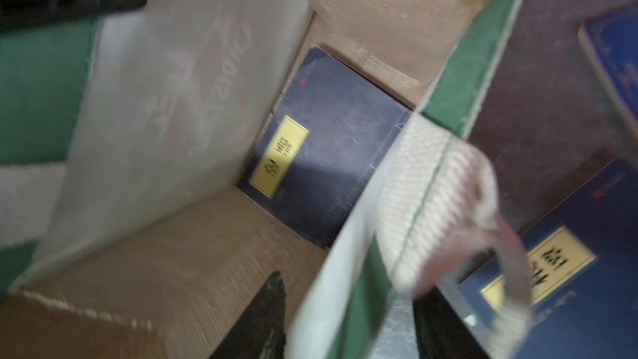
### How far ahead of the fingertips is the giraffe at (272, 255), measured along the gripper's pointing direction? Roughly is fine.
no giraffe in this image

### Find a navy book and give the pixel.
(331, 150)

